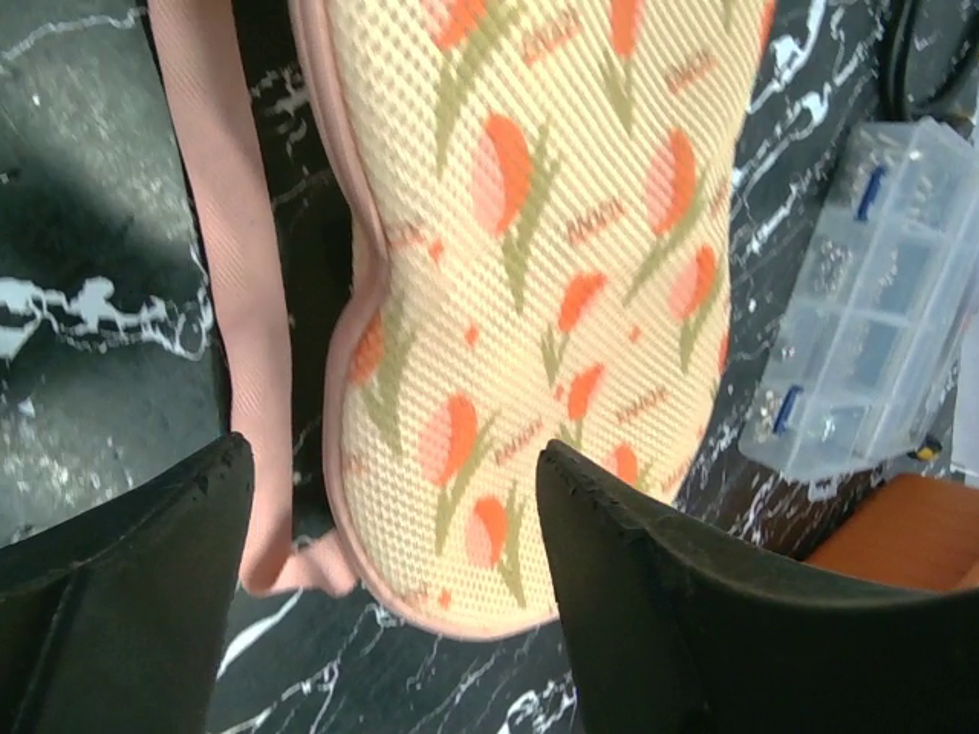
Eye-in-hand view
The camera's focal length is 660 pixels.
Operator: Does the direction the gripper faces take it within 3 cm of the pink strap? (Y/N)
Robot: N
Operator: How far forward, along the gripper's axis, is the pink strap from the tips of the jaws (centimeters)?
Robot: 7.5 cm
Operator: For alignment with the bag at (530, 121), what lateral step should the arm take (centimeters)?
Robot: Right 3.4 cm
Operator: Along the approach vector, what's the offset from the TCP to the bag (centimeters)?
Robot: 6.9 cm
